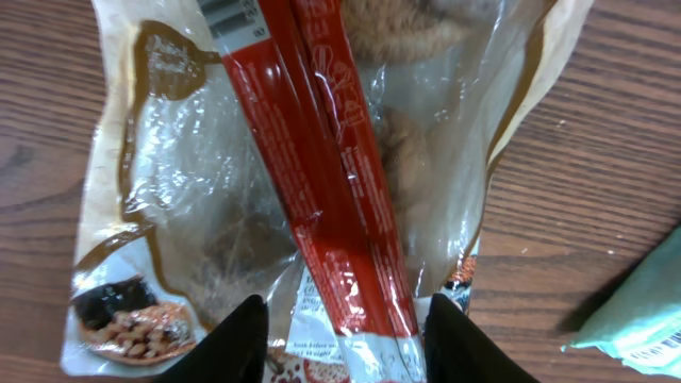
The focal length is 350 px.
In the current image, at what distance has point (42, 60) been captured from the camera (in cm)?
11.3

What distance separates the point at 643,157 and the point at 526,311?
0.074 m

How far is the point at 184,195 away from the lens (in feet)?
0.349

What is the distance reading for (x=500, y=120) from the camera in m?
0.106

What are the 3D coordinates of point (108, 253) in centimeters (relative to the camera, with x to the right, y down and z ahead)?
(-7.2, 1.9, 10.5)

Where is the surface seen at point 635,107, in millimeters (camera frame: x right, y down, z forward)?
(94, -27, 110)

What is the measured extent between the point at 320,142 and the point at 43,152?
0.117 meters

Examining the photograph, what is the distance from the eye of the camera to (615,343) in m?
0.130

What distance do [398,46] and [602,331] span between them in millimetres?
134

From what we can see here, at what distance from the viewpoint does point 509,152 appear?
119 millimetres

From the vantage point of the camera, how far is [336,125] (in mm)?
79

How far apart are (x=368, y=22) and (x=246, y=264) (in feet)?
0.250

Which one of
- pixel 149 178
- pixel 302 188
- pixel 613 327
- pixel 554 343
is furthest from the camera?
pixel 554 343

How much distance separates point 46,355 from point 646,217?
27.9 cm

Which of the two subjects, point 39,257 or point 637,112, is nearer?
point 637,112

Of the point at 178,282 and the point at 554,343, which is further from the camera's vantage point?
the point at 554,343

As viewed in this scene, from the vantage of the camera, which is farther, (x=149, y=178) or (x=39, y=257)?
(x=39, y=257)

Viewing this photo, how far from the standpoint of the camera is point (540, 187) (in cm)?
12.3

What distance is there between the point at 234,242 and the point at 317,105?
5.1cm

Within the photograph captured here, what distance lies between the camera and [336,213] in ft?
0.270

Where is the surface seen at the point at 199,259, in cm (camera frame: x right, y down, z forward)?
(-4.5, 2.1, 10.8)

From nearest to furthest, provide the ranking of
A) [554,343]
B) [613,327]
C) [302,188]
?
[302,188] → [613,327] → [554,343]

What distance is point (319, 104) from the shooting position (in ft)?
0.255
